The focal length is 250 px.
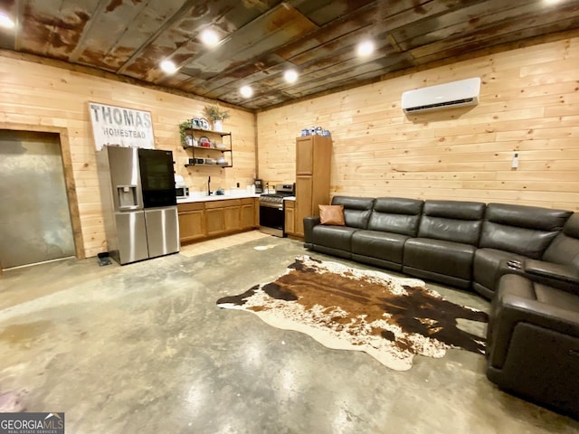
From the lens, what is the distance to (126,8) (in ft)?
7.99

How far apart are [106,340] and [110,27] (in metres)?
3.21

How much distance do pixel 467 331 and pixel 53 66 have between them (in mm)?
5893

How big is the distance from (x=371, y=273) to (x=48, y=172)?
500cm

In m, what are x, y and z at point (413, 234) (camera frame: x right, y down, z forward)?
(1.86, 0.26, 3.72)

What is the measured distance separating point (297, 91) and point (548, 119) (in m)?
3.75

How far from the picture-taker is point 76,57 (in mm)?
3420

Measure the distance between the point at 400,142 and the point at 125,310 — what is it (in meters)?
4.39

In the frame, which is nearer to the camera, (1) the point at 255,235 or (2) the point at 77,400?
(2) the point at 77,400

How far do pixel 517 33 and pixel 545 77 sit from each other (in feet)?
2.00

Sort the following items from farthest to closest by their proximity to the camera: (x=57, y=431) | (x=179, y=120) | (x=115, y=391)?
(x=179, y=120), (x=115, y=391), (x=57, y=431)

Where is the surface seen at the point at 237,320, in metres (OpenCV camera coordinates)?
(-0.49, 0.98, 2.36)

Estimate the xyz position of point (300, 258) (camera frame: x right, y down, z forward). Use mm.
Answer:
(183, 667, 4035)

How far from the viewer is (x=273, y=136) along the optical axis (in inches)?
234

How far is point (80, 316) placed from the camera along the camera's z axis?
243 cm

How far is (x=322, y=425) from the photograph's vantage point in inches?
54.4

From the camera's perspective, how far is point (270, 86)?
180 inches

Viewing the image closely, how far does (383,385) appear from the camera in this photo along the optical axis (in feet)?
5.40

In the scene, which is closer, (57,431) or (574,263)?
(57,431)

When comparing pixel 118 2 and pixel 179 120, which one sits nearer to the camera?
pixel 118 2

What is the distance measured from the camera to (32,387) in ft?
5.32

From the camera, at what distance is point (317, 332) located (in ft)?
7.15

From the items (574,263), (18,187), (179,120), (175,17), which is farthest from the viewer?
(179,120)
